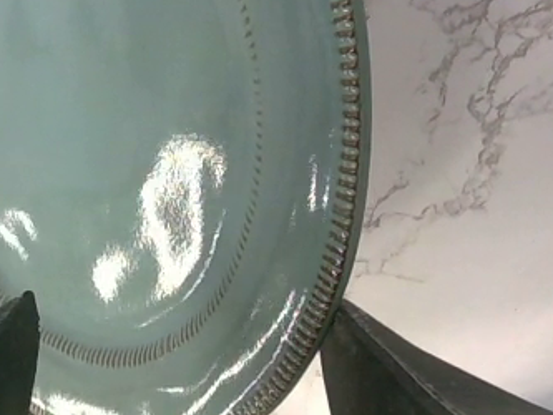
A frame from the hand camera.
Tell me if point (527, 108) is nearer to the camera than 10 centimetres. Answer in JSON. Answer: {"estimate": false}
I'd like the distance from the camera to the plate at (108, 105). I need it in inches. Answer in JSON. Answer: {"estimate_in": 6.9}
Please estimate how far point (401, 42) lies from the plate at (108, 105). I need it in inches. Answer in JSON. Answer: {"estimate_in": 4.4}
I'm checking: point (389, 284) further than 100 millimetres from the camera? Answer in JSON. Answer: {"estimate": true}
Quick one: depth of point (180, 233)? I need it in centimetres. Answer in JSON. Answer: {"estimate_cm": 16.7}
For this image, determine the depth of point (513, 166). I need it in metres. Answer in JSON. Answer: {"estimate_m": 0.218}
